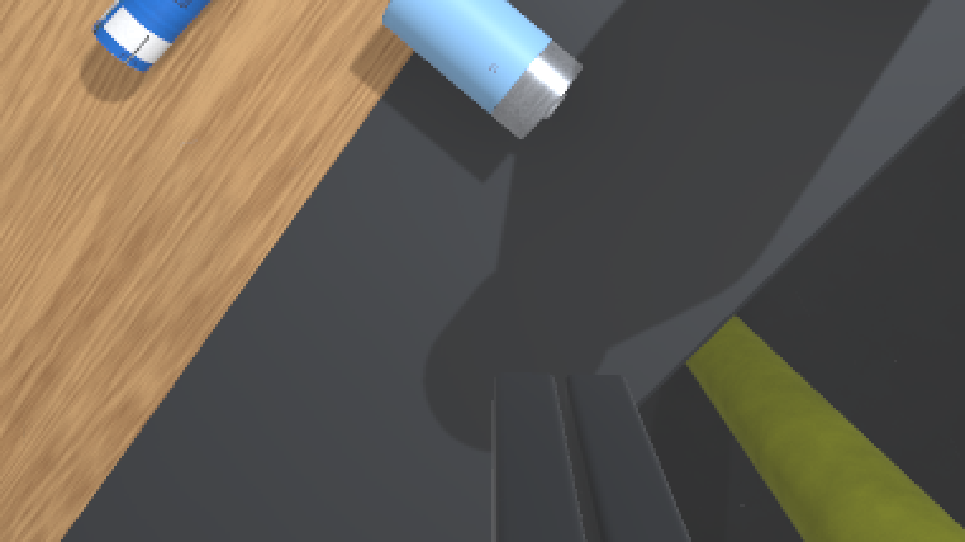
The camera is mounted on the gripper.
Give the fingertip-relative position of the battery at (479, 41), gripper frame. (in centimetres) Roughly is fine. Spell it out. Left by one centimetre, then up by five centimetres, then forward by eleven centimetres
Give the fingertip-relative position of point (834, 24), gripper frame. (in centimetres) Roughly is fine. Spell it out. Right by nine centimetres, then up by six centimetres, then forward by thirteen centimetres
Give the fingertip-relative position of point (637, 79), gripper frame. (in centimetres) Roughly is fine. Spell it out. Right by three centimetres, then up by four centimetres, then forward by thirteen centimetres
